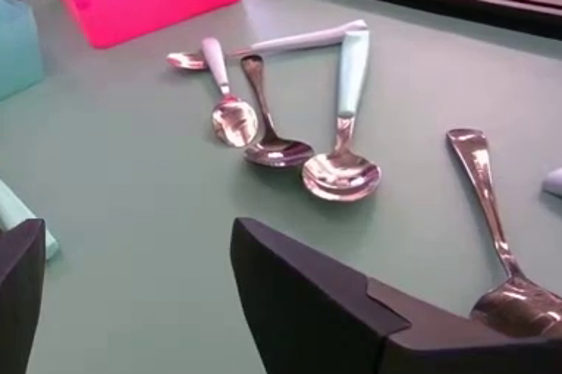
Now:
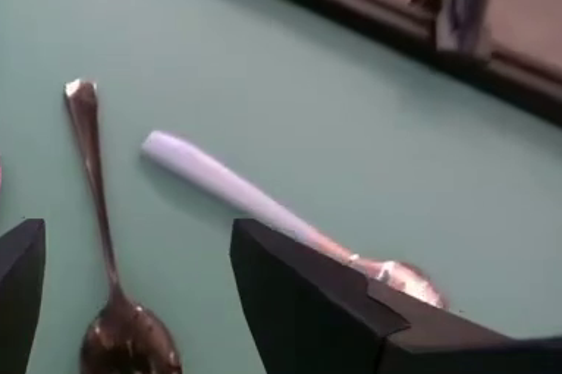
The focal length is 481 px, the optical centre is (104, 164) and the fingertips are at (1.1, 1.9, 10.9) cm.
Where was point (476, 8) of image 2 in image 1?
out of view
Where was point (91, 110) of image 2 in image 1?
[478, 148]
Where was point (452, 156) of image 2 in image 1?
out of view
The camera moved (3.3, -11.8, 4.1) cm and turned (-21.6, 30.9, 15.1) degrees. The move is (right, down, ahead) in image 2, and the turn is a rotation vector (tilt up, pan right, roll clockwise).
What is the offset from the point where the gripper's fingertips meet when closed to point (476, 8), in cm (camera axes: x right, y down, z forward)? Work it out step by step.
In image 1: out of view, so can't triangulate
Depth by eye ~ 23.6 cm
Right of the camera ~ 18.5 cm
Down from the camera ~ -7.8 cm
From the fingertips = (right, down, depth) - fingertips = (18.5, -7.8, 23.6) - (1.1, 1.9, 10.9) = (17.4, -9.7, 12.7) cm
Between the fingers? no
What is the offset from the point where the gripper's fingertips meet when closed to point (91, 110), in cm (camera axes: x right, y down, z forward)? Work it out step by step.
In image 1: (478, 148)
Lens distortion: small
Corrected for the turn = (478, 148) rotated by (21.6, -30.9, -15.1) degrees = (145, -80)
Shift in y = -80 - 110 = -190 px
Pixels from centre = -80 - 164 = -244 px
Depth = (focal length * move down - pixels from centre * move ahead) / shift = (481 * (-11.8) - (-244) * 4.1) / (-190) = (-5675.8 - (-1000.4)) / (-190) = -4675.4 / (-190) = 24.6 cm
Right of the camera = (x - centre x) * depth / focal length = (91 - 104) * 24.6 / 481 = -0.7 cm
Down from the camera = (y - centre y) * depth / focal length = (110 - 164) * 24.6 / 481 = -2.8 cm
From the fingertips = (right, down, depth) - fingertips = (-0.7, -2.8, 24.6) - (1.1, 1.9, 10.9) = (-1.8, -4.7, 13.7) cm
Between the fingers? no
